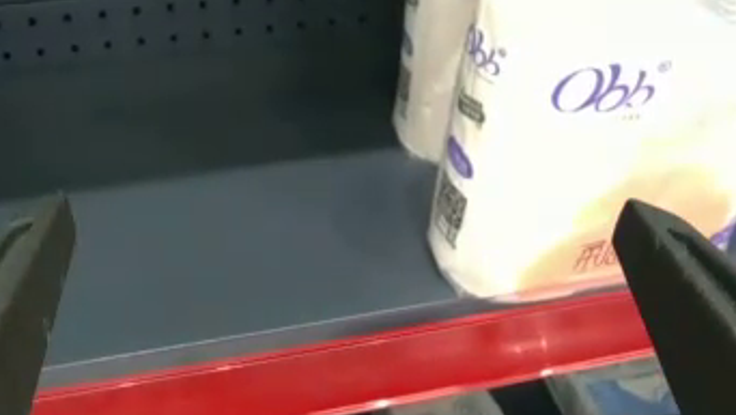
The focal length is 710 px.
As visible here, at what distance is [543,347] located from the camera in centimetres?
35.1

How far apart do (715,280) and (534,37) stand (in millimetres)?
156

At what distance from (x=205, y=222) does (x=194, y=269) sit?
0.04 metres

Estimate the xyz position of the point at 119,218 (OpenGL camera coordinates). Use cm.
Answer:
(-13.6, -0.6, -38.0)

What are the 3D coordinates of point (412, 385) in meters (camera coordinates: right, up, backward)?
(0.021, -0.085, -0.337)

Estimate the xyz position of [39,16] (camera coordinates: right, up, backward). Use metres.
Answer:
(-0.224, 0.130, -0.475)

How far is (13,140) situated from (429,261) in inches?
10.63

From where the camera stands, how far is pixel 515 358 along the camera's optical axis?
1.141 ft

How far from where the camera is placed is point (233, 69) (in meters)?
0.51

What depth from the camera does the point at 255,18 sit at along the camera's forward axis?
0.52m

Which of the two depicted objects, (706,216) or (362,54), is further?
(362,54)

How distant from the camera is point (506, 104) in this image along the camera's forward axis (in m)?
0.27

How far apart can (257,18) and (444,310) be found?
0.28 m

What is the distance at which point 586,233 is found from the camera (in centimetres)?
31.8

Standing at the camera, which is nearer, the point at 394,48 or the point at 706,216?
the point at 706,216

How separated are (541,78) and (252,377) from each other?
173mm

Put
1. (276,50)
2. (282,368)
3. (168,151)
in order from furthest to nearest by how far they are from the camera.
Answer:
(276,50) > (168,151) > (282,368)

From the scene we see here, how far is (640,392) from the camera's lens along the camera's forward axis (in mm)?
738

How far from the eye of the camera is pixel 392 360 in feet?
1.09

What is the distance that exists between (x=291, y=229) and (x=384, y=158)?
0.09m

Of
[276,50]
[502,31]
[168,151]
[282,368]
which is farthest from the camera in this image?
[276,50]

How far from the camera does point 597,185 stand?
0.30 metres

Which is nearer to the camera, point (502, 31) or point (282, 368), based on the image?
point (502, 31)
